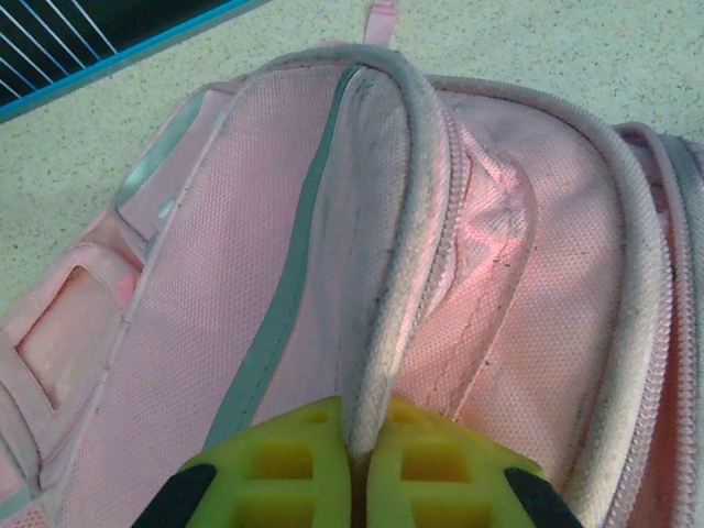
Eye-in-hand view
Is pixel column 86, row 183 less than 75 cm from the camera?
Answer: yes
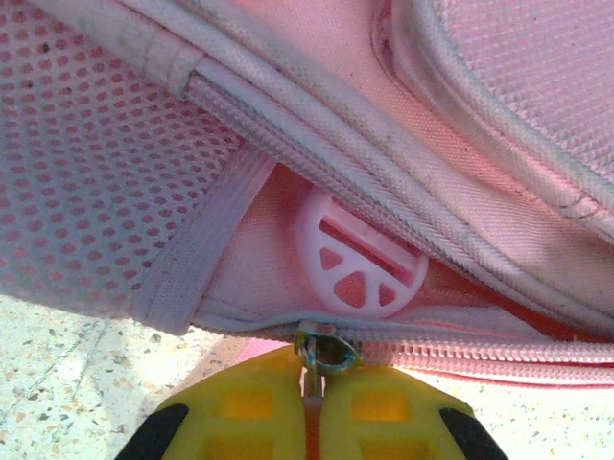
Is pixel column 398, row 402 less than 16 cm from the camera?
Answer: yes
